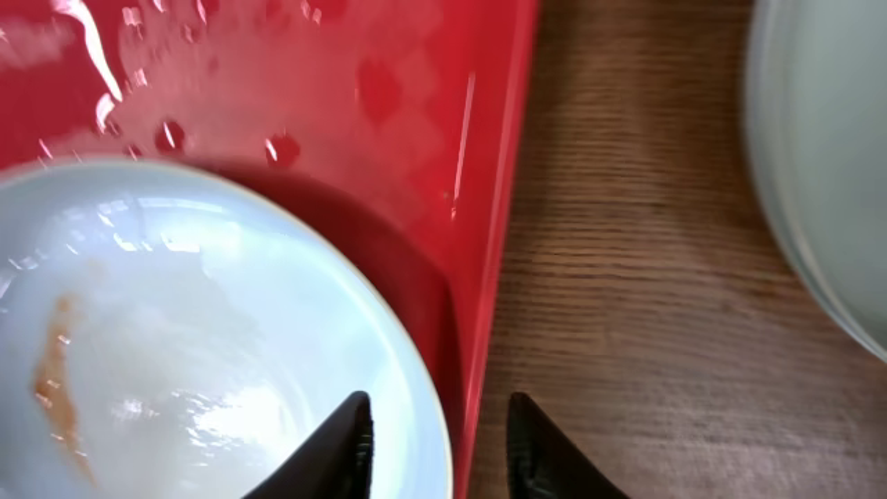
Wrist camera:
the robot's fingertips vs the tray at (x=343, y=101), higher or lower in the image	lower
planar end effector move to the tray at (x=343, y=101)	2.9 centimetres to the left, 5.5 centimetres up
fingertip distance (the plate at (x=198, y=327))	9.6 centimetres
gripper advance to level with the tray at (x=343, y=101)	6.7 centimetres
